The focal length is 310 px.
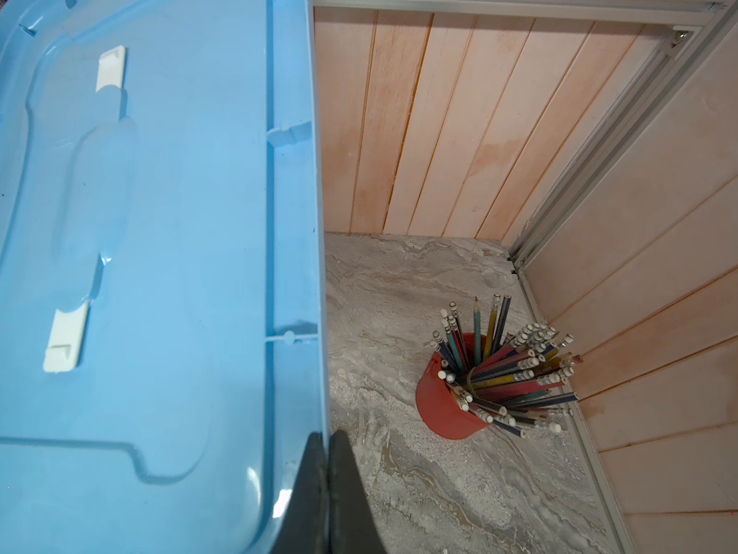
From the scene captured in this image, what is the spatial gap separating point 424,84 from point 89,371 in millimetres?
462

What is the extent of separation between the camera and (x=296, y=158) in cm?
11.5

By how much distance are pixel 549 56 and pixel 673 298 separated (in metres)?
0.32

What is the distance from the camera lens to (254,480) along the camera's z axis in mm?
94

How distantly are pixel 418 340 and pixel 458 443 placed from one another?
0.14m

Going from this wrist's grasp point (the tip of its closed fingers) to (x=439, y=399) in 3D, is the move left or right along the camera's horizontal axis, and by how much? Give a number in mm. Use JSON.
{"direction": "right", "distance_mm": 96}

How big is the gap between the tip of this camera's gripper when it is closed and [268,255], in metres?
0.06

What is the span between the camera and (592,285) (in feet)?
1.76

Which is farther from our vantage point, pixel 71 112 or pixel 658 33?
pixel 658 33

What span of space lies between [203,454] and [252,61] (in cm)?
15.2

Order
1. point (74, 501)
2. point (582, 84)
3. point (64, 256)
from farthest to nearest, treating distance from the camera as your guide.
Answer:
point (582, 84), point (64, 256), point (74, 501)

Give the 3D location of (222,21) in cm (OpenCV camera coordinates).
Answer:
(-7.3, -12.0, 14.3)

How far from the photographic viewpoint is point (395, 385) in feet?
1.54

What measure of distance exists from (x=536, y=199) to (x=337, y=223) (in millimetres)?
357

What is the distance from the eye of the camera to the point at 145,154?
13.4 centimetres

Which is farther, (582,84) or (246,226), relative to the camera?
(582,84)

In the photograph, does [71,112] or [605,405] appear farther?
[605,405]

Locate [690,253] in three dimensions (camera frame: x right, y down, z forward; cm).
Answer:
(36.4, -2.6, 41.3)

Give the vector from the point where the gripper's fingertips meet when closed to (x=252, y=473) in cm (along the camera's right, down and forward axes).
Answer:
(-2.2, 0.9, 0.0)

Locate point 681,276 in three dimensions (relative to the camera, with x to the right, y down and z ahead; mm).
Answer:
(362, -2, 421)

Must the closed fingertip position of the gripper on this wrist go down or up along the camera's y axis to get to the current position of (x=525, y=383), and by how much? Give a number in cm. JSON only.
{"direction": "down", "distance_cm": 4.7}

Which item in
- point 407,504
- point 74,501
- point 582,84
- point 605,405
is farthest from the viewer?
point 605,405

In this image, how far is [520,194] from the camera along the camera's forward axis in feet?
1.91

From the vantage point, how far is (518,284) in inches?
24.48

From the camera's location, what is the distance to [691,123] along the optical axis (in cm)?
40.6

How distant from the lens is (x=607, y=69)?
0.44 meters

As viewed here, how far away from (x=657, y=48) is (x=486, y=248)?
326mm
